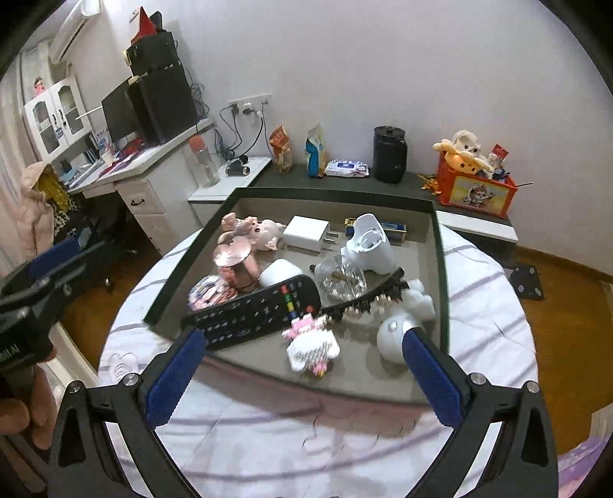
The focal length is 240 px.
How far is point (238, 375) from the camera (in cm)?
20.9
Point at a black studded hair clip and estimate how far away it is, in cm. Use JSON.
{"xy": [390, 289], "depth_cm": 18.8}
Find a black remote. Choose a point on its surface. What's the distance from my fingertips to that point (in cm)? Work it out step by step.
Where the fingertips would meet: pixel (304, 327), depth ≈ 12.9 cm
Black remote: pixel (264, 312), depth ≈ 22.8 cm
Ahead = object depth - fingertip depth = 22.8 - 12.9 = 9.9 cm
Right of the fingertips ≈ -3.8 cm
Down from the fingertips ≈ 1.2 cm
Straight-line distance = √(ahead² + right² + down²) = √(9.9² + (-3.8)² + 1.2²) = 10.7 cm
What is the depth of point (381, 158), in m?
0.86
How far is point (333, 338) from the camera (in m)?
0.20
